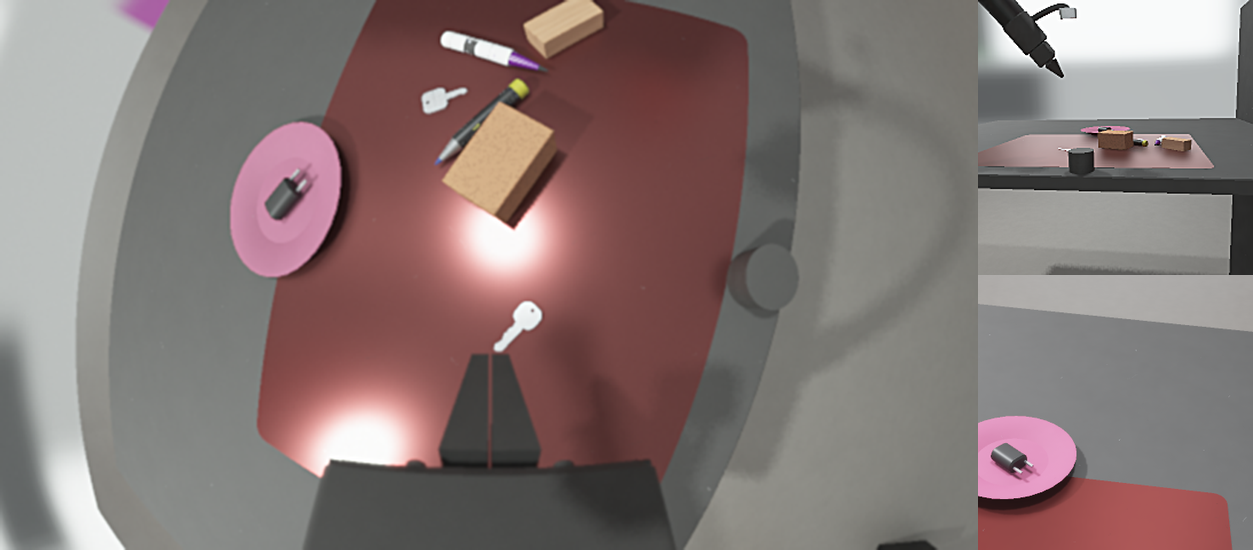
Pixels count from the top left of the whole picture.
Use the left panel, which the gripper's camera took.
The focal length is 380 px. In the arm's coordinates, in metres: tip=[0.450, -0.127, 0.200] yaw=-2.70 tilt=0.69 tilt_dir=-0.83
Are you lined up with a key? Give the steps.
Key: at (522, 323)
Going straight down, the gripper lands at: (543, 323)
Error right in the image ~ -0.017 m
Error up in the image ~ 0.001 m
Image right, in the arm's axes = (cos(yaw), sin(yaw)) = (cos(-2.70), sin(-2.70)) = (-0.904, -0.427)
Image up, in the arm's axes = (-sin(yaw), cos(yaw)) = (0.427, -0.904)
Move = error right * image right + error up * image up = -0.017 * (-0.904, -0.427) + 0.001 * (0.427, -0.904) = (0.016, 0.006) m
Goal = tip + move = (0.450, -0.127) + (0.016, 0.006) = (0.466, -0.121) m
Length of the move = sqrt(0.016**2 + 0.006**2) = 0.017 m
Lined up (within 0.02 m)? 0.017 < 0.02, so yes
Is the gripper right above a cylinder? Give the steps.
Cylinder: at (763, 277)
Going straight down, the gripper lands at: (543, 323)
Error right in the image ~ 0.176 m
Error up in the image ~ 0.035 m
Image right, in the arm's axes = (cos(yaw), sin(yaw)) = (cos(-2.70), sin(-2.70)) = (-0.904, -0.427)
Image up, in the arm's axes = (-sin(yaw), cos(yaw)) = (0.427, -0.904)
Move = error right * image right + error up * image up = 0.176 * (-0.904, -0.427) + 0.035 * (0.427, -0.904) = (-0.144, -0.107) m
Goal = tip + move = (0.450, -0.127) + (-0.144, -0.107) = (0.306, -0.234) m
Length of the move = sqrt((-0.144)**2 + (-0.107)**2) = 0.179 m
Lined up (within 0.02 m)? 0.179 >= 0.02, so no
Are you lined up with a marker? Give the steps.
Marker: at (473, 125)
Going straight down, the gripper lands at: (543, 323)
Error right in the image ~ -0.058 m
Error up in the image ~ 0.174 m
Image right, in the arm's axes = (cos(yaw), sin(yaw)) = (cos(-2.70), sin(-2.70)) = (-0.904, -0.427)
Image up, in the arm's axes = (-sin(yaw), cos(yaw)) = (0.427, -0.904)
Move = error right * image right + error up * image up = -0.058 * (-0.904, -0.427) + 0.174 * (0.427, -0.904) = (0.127, -0.133) m
Goal = tip + move = (0.450, -0.127) + (0.127, -0.133) = (0.577, -0.260) m
Length of the move = sqrt(0.127**2 + (-0.133)**2) = 0.184 m
Lined up (within 0.02 m)? 0.184 >= 0.02, so no
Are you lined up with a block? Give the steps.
Block: at (563, 26)
Going straight down, the gripper lands at: (543, 323)
Error right in the image ~ 0.030 m
Error up in the image ~ 0.271 m
Image right, in the arm's axes = (cos(yaw), sin(yaw)) = (cos(-2.70), sin(-2.70)) = (-0.904, -0.427)
Image up, in the arm's axes = (-sin(yaw), cos(yaw)) = (0.427, -0.904)
Move = error right * image right + error up * image up = 0.030 * (-0.904, -0.427) + 0.271 * (0.427, -0.904) = (0.089, -0.258) m
Goal = tip + move = (0.450, -0.127) + (0.089, -0.258) = (0.539, -0.385) m
Length of the move = sqrt(0.089**2 + (-0.258)**2) = 0.273 m
Lined up (within 0.02 m)? 0.273 >= 0.02, so no
